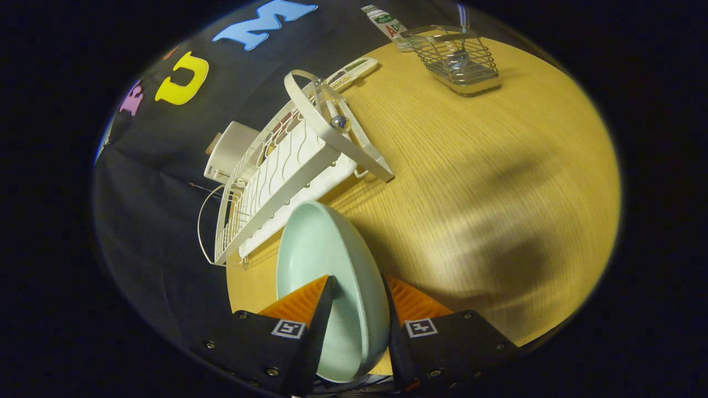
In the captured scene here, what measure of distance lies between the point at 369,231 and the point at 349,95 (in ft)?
1.15

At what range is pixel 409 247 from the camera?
0.479 feet

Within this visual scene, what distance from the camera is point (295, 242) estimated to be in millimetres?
220

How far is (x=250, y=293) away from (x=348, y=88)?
2.056 ft

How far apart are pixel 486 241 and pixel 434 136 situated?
0.13 meters

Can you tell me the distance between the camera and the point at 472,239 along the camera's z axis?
114 mm

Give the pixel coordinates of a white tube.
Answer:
(390, 26)

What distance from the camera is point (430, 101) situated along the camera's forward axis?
0.19 metres

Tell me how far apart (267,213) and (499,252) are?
22.1cm

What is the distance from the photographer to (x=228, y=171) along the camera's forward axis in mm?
414

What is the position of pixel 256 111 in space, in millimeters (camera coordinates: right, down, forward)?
(-446, -469, 588)

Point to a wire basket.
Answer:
(458, 55)

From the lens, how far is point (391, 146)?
0.669 feet

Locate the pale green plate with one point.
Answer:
[326,265]

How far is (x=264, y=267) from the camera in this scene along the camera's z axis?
0.31 meters

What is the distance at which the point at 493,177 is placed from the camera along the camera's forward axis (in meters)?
0.12

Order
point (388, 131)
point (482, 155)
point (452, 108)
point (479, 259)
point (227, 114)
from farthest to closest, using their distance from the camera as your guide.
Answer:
point (227, 114), point (388, 131), point (452, 108), point (482, 155), point (479, 259)

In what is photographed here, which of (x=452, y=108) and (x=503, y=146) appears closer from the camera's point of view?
(x=503, y=146)

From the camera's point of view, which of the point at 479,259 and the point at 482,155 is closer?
the point at 479,259

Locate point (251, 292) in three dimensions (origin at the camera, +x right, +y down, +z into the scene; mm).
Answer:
(-261, 239, 332)

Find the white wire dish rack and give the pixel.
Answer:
(276, 177)
